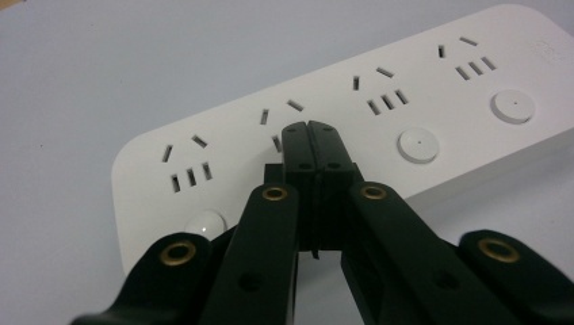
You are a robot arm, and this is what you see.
> How wide should I open the fingers to get around the round button at (417, 145)?
About 0.6 inches.
